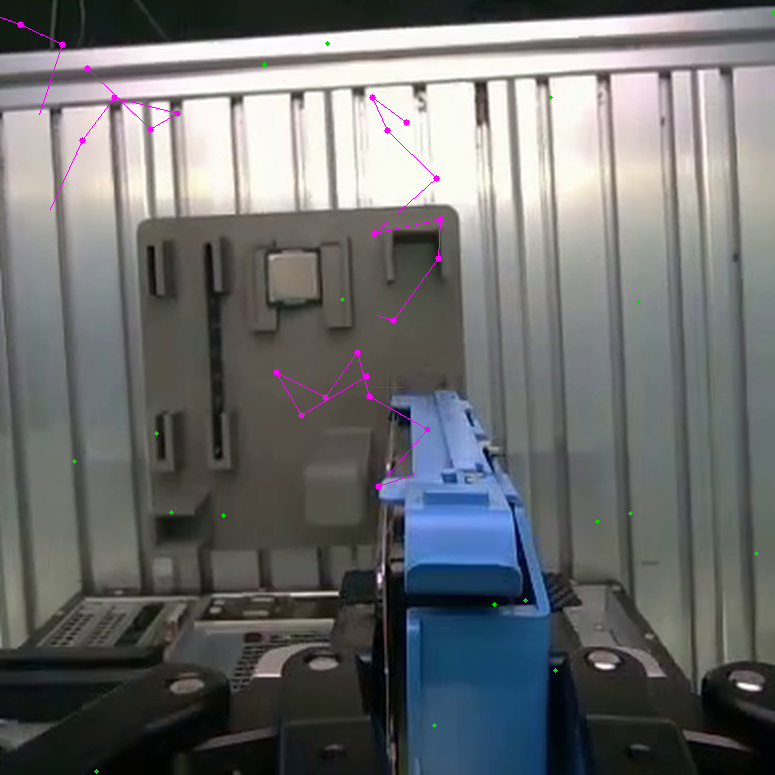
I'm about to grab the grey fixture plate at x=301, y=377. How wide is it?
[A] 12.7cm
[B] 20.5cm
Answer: B
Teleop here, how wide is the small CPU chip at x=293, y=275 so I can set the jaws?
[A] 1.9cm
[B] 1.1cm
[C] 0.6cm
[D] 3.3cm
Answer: D
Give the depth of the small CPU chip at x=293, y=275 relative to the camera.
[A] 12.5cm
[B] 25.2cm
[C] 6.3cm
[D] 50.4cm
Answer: D
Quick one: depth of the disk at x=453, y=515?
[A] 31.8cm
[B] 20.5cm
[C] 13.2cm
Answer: C
